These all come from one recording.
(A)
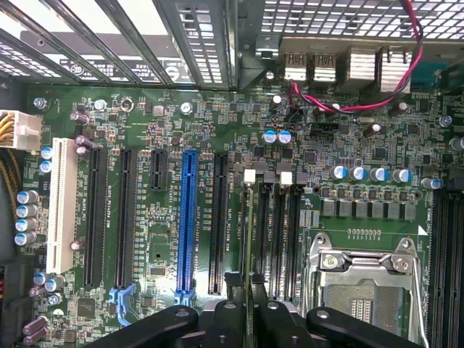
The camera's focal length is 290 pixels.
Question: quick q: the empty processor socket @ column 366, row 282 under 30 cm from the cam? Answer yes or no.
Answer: yes

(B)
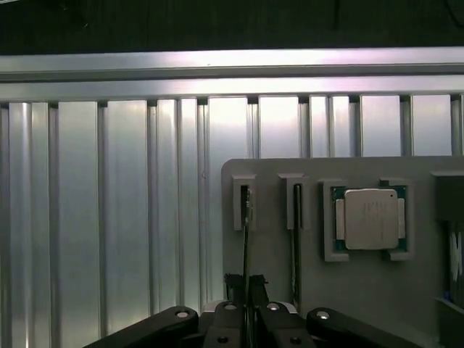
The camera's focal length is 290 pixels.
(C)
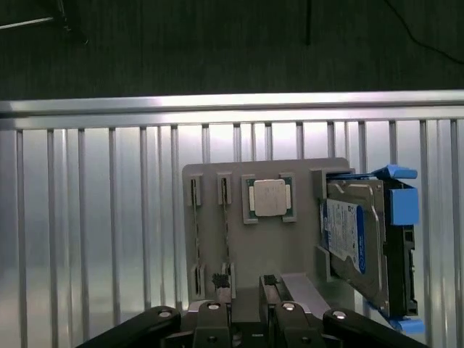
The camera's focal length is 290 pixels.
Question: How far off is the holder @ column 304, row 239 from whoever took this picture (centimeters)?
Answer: 35 cm or so.

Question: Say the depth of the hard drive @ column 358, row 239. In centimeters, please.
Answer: Looks like 24 cm.

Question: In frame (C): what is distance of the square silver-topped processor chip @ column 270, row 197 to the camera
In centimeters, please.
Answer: Roughly 34 cm.

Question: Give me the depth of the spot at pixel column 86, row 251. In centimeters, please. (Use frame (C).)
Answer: Maybe 36 cm.

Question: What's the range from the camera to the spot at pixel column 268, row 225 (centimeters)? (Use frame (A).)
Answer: Its depth is about 19 cm.

